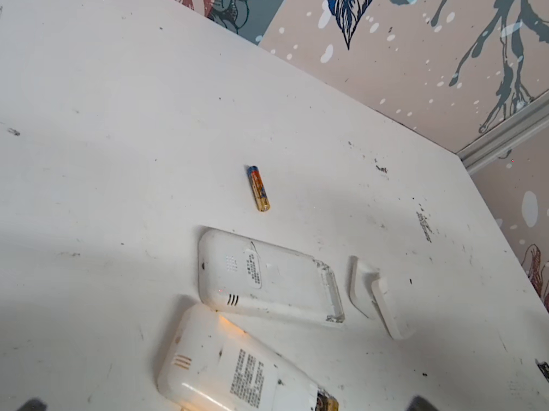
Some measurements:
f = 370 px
To reach the empty remote, which way would the loose cover at (376, 298) need to slide across the image, right or left? Left
Given a 7 centimetres finger opening, is the empty remote narrow enough? Reply YES or NO. YES
